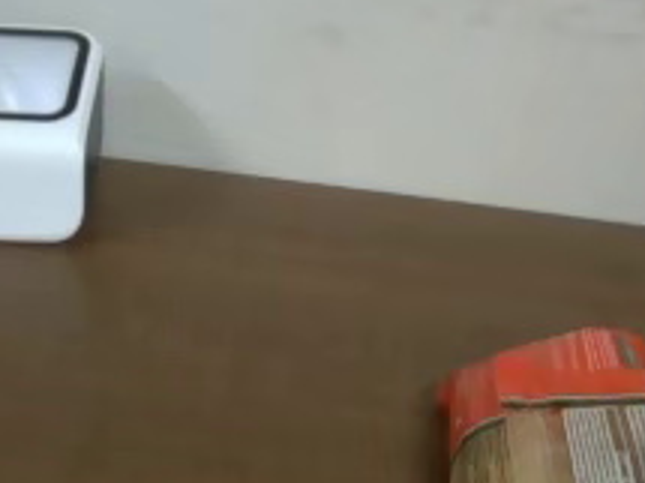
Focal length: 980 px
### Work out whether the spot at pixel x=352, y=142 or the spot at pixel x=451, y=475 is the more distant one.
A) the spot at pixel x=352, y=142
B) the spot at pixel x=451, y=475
A

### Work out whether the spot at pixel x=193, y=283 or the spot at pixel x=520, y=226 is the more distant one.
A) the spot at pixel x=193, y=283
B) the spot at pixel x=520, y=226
B

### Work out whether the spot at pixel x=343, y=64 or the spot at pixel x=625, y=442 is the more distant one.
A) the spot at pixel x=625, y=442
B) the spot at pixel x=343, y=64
B

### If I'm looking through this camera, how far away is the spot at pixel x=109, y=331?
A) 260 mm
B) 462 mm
B

